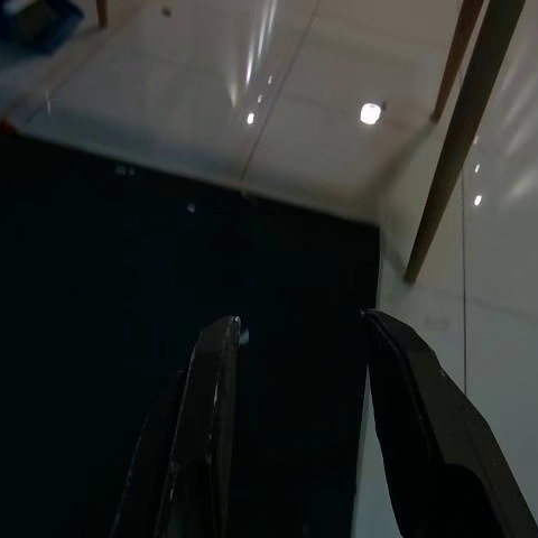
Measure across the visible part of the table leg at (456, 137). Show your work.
Physical size ≈ 4.5 cm
Edge pixels: (447, 134), (472, 143)
Size in pixels = √((472 - 447)² + (143 - 134)²) = 27 px
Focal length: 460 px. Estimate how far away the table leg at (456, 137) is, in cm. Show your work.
Distance from the camera = focal length × physical size / size in pixels = 460 × 4.5 / 27 = 76.7 cm
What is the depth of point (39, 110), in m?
1.19
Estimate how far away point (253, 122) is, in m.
1.27
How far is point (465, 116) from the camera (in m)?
0.76
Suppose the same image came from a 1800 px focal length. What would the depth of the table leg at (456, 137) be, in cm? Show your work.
Distance from the camera = focal length × physical size / size in pixels = 1800 × 4.5 / 27 = 300.0 cm
